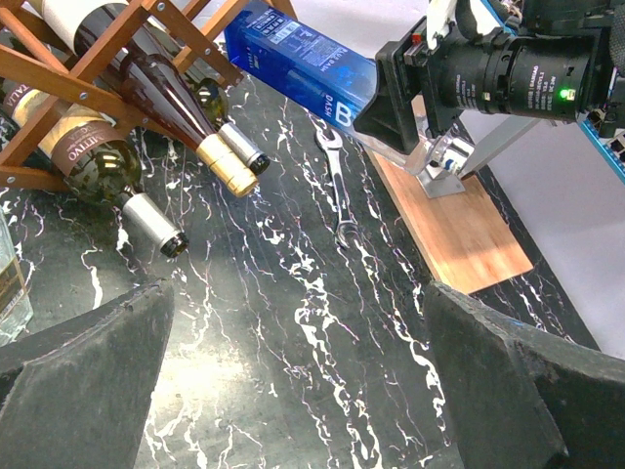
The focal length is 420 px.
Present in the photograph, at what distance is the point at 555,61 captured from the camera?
29.1 centimetres

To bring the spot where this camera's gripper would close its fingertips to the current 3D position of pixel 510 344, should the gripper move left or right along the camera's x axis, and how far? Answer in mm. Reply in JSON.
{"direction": "right", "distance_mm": 47}

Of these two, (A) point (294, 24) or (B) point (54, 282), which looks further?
(A) point (294, 24)

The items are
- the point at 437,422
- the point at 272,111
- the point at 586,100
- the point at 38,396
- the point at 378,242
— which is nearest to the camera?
the point at 38,396

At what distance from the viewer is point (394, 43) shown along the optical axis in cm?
33.1

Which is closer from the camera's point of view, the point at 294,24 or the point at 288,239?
the point at 294,24

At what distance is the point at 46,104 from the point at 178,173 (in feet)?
0.672

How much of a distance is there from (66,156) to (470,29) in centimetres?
37.6

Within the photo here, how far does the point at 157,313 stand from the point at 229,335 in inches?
14.29

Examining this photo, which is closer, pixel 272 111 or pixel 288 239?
pixel 288 239

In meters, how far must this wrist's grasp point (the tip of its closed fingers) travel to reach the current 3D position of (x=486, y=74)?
0.260

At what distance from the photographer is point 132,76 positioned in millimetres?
409

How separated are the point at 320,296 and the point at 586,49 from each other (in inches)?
15.12

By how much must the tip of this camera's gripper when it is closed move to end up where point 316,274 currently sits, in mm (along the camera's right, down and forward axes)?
(11, 34, 422)

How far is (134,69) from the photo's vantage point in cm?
40.8

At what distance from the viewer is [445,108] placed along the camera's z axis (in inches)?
14.45

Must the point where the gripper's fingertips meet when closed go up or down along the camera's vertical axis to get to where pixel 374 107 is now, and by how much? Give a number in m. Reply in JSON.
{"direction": "up", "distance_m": 0.137}

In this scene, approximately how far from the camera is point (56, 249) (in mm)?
448

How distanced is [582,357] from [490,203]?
2.537 ft

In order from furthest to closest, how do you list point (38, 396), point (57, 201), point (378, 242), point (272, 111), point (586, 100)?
1. point (272, 111)
2. point (378, 242)
3. point (57, 201)
4. point (586, 100)
5. point (38, 396)

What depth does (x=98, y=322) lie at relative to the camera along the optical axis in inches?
3.89

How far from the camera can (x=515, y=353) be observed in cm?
8.7

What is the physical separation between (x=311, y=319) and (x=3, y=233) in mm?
347

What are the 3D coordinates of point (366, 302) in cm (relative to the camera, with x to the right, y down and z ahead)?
(7.5, 9.4, 58.3)

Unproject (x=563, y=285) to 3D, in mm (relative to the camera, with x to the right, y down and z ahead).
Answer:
(465, 95, 782)

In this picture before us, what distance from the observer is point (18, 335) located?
40.0cm

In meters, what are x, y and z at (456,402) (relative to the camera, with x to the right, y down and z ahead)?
(0.041, 0.047, 0.119)
